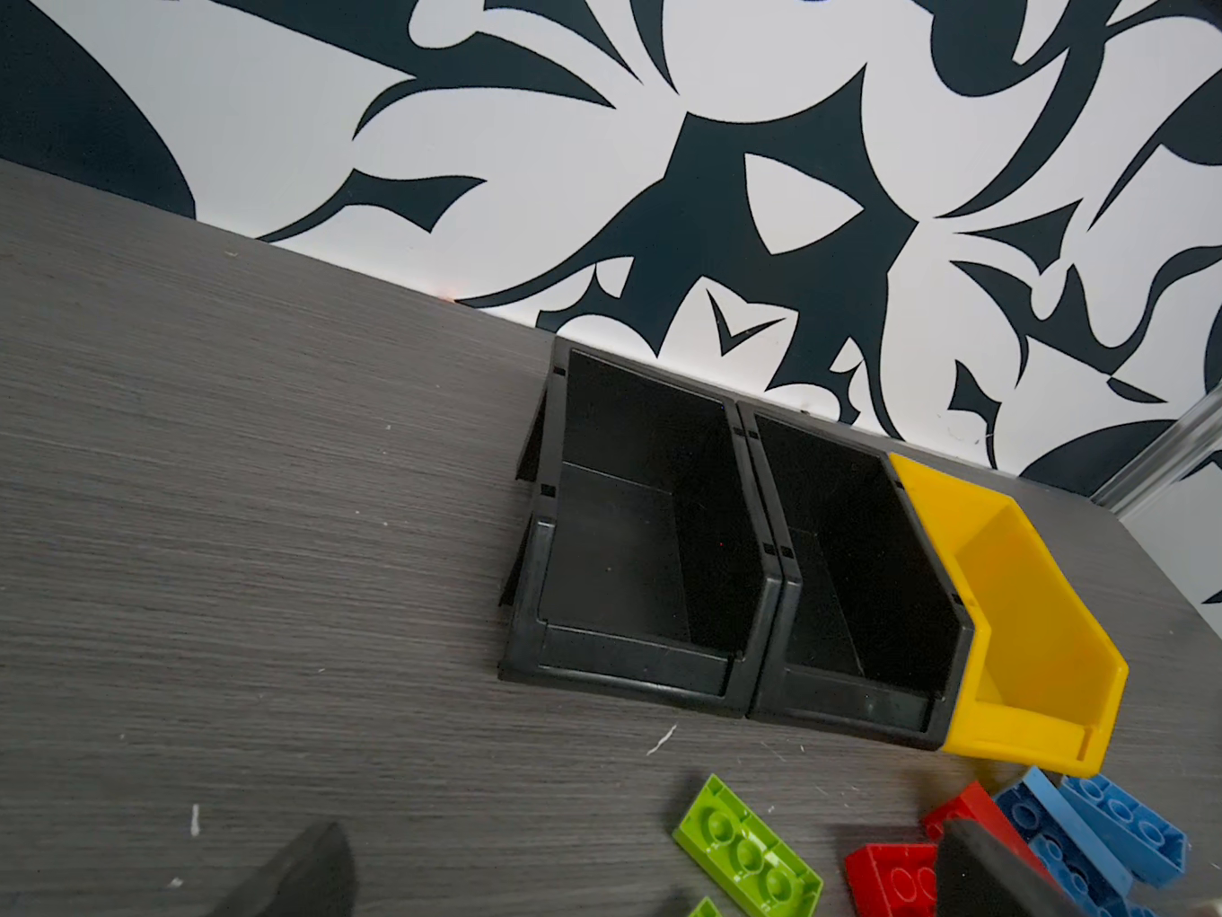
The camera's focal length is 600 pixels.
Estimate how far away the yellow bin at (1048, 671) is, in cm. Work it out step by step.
Physical span ≈ 19.5 cm
Edges: (996, 491), (1045, 769)
Apparent span = √((1045 - 996)² + (769 - 491)²) = 282 px
Depth = focal length · physical span / apparent span = 600 · 19.5 / 282 = 41.5 cm
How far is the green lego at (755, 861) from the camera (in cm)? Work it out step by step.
Physical span ≈ 3.4 cm
Edges: (726, 891), (778, 838)
Apparent span = √((778 - 726)² + (891 - 838)²) = 74 px
Depth = focal length · physical span / apparent span = 600 · 3.4 / 74 = 27.6 cm
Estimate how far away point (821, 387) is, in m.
0.64
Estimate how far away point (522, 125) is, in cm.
45.7
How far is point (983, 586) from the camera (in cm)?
46.1
